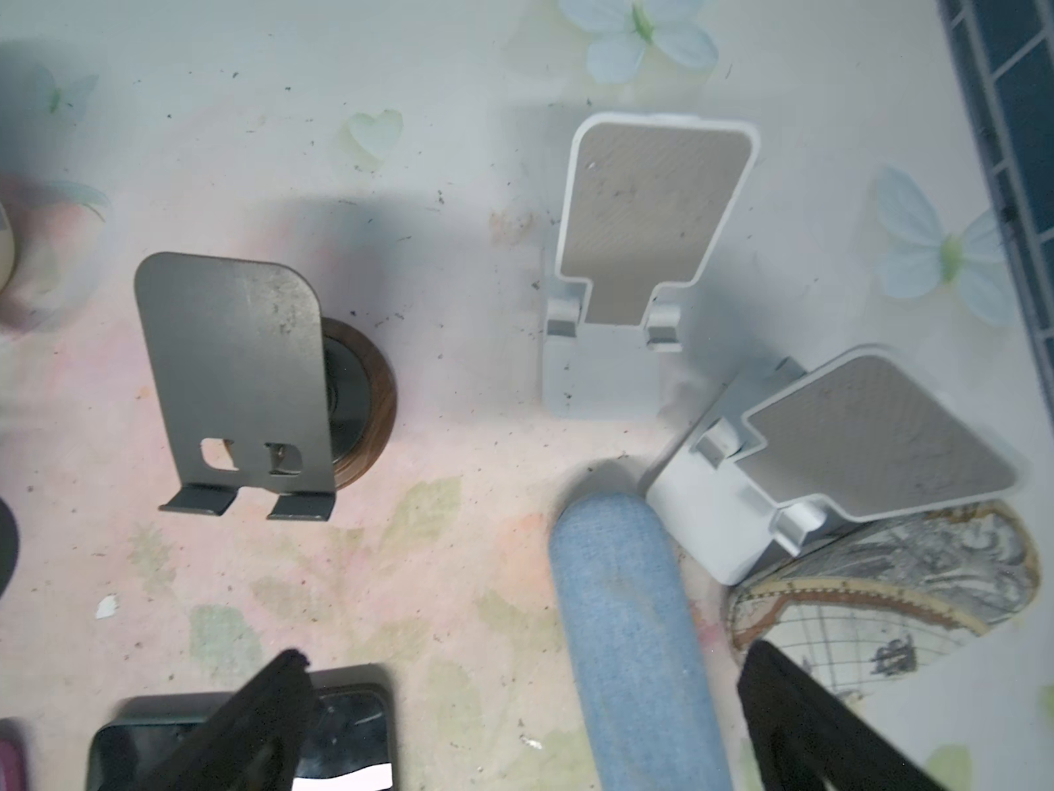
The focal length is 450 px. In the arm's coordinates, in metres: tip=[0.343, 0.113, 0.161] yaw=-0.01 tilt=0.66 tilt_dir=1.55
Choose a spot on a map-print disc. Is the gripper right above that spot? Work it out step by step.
Map-print disc: pixel (867, 602)
Where the gripper would land: (513, 570)
Offset right in the image ≈ 0.168 m
Offset up in the image ≈ -0.011 m
Image right, in the arm's axes = (cos(yaw), sin(yaw)) = (cos(-0.01), sin(-0.01)) = (1.000, -0.010)
Image up, in the arm's axes = (-sin(yaw), cos(yaw)) = (0.010, 1.000)
Move = offset right · image right + offset up · image up = 0.168 · (1.000, -0.010) + (-0.011) · (0.010, 1.000) = (0.168, -0.013) m
New position = tip + move = (0.343, 0.113) + (0.168, -0.013) = (0.511, 0.100) m
Length of the move = √(0.168² + (-0.013)²) = 0.169 m
Lined up (within 0.02 m)? 0.169 ≥ 0.02, so no
